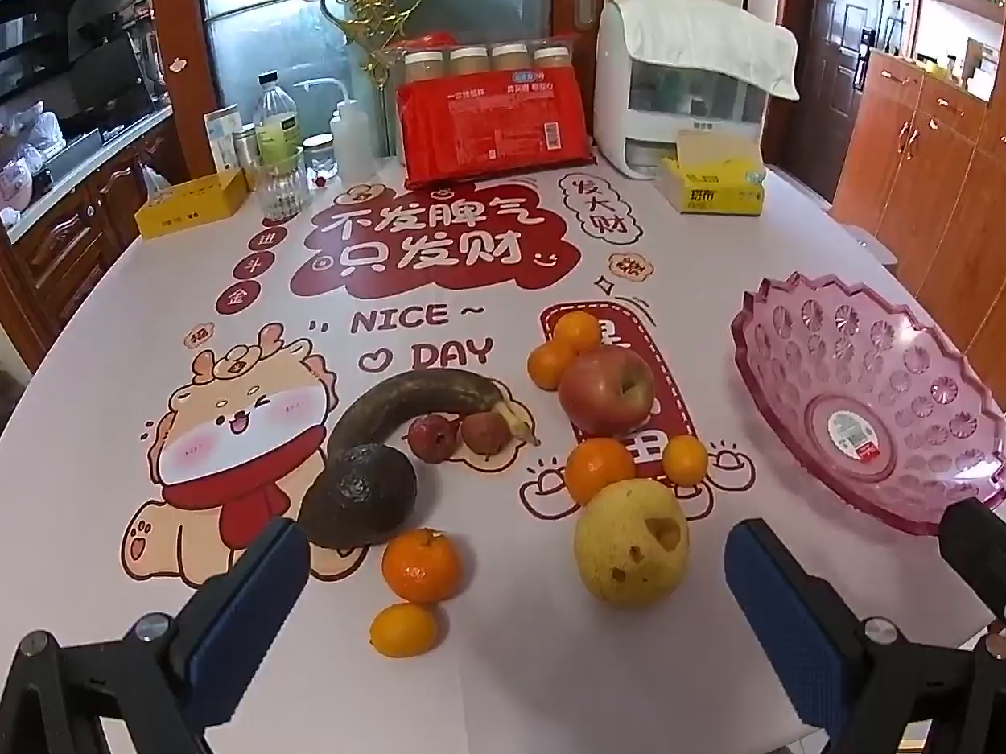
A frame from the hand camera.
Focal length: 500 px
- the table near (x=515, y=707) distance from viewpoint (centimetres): 22.6
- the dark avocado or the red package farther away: red package
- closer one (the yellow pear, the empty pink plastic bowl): yellow pear
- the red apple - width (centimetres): 6.7
